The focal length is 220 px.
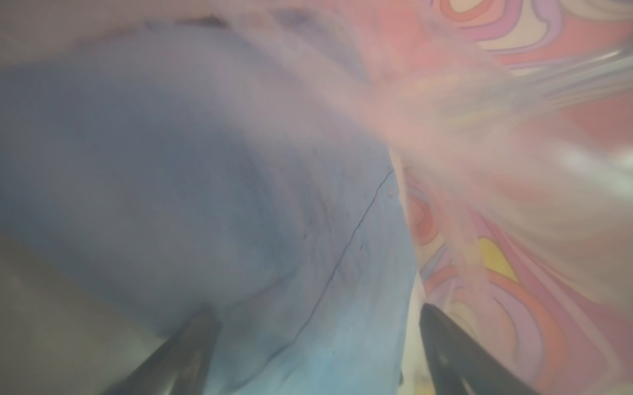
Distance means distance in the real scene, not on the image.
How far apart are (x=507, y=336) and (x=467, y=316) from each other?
0.066 m

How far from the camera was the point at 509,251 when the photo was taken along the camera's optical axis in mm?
445

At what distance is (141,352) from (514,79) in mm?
672

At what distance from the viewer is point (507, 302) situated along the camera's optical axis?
43.2 cm

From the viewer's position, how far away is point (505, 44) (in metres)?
0.401

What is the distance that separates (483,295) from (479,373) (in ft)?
1.702

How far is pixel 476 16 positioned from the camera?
35.5cm

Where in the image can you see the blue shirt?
(239,204)

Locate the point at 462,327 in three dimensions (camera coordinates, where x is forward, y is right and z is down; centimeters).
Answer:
(46.3, 30.4, 26.2)

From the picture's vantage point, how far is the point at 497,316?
1.435ft

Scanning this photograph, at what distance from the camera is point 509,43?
0.399 metres

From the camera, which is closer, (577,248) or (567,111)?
(577,248)

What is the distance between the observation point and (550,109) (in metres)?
0.452

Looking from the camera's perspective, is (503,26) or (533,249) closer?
(503,26)

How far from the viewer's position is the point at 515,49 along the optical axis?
0.410 metres

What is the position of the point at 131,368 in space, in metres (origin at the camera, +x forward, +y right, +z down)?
(0.085, -0.072, 0.063)

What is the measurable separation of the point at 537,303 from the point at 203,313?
57.2cm

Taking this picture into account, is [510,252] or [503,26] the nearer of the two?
[503,26]
